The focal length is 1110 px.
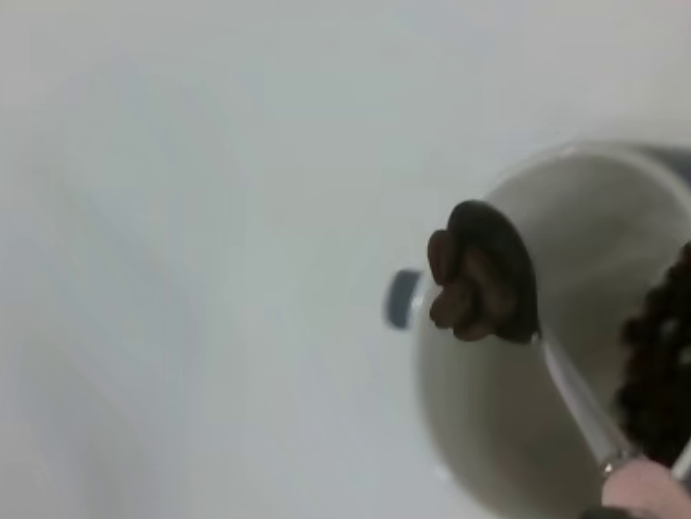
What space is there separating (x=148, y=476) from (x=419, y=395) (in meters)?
0.280

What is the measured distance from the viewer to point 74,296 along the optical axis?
58.7 cm

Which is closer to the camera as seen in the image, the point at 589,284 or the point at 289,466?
the point at 589,284

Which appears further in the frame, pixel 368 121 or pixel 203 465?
pixel 203 465

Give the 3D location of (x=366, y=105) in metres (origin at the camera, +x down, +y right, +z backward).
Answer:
(-0.058, 0.008, -0.420)

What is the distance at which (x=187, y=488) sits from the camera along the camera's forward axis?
474 millimetres

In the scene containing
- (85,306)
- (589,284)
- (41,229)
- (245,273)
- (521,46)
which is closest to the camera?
(589,284)

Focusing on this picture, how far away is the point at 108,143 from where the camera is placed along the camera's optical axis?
0.583 meters

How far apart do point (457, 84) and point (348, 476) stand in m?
0.142

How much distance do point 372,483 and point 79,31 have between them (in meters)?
0.358

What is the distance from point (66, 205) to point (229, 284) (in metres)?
0.179

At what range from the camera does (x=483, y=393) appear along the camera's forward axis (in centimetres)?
24.7

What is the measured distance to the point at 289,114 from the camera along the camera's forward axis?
45.8 cm

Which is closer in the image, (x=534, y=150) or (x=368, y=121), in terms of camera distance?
(x=534, y=150)

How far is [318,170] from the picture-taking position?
17.19 inches

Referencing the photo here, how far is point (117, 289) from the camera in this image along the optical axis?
55.0cm

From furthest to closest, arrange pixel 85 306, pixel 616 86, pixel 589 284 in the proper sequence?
1. pixel 85 306
2. pixel 616 86
3. pixel 589 284

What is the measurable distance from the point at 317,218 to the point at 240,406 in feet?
0.281

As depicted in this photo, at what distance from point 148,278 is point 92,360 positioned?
64 mm

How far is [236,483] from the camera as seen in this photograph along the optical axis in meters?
0.447

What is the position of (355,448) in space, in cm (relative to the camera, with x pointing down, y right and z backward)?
(6.7, 0.4, -39.6)

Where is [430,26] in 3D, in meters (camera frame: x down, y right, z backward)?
(-0.082, 0.030, -0.399)

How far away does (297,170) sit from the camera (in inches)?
17.66
